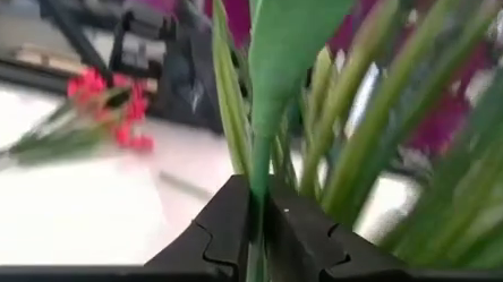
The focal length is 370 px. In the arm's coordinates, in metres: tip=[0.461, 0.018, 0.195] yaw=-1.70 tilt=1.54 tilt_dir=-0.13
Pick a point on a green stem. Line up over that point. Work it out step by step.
Green stem: pixel (290, 27)
Going straight down, the gripper lands at: (256, 192)
Error right in the picture: about -0.005 m (as if seen from straight overhead; perspective puts the point's pixel right of the landing spot)
Error up in the picture: about -0.001 m
Picture right, in the arm's axes = (cos(yaw), sin(yaw)) = (cos(-1.70), sin(-1.70)) = (-0.129, -0.992)
Picture up, in the arm's axes = (-sin(yaw), cos(yaw)) = (0.992, -0.129)
Move = error right * picture right + error up * picture up = -0.005 * (-0.129, -0.992) + (-0.001) * (0.992, -0.129) = (0.000, 0.005) m
Goal = tip + move = (0.461, 0.018) + (0.000, 0.005) = (0.461, 0.023) m
Length of the move = sqrt(0.000^2 + 0.005^2) = 0.005 m
Lined up before moving (within 0.02 m)? 0.005 < 0.02, so yes
